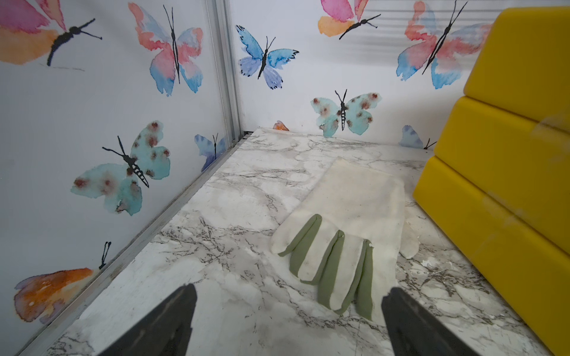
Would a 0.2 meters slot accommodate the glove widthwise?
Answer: Yes
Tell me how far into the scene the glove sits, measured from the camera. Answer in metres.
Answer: 0.258
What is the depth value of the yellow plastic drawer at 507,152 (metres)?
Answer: 0.183
